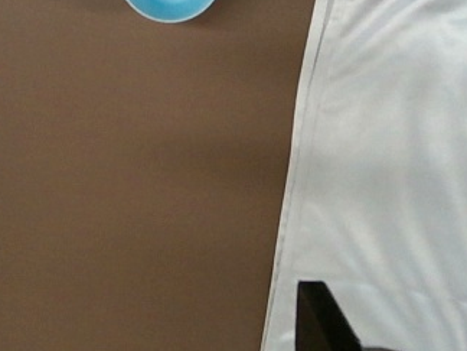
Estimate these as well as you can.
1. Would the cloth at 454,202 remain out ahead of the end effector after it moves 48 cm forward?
No
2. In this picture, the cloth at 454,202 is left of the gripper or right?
Right
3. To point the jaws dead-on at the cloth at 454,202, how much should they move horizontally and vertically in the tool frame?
Right: 26.8 cm, down: 6.5 cm
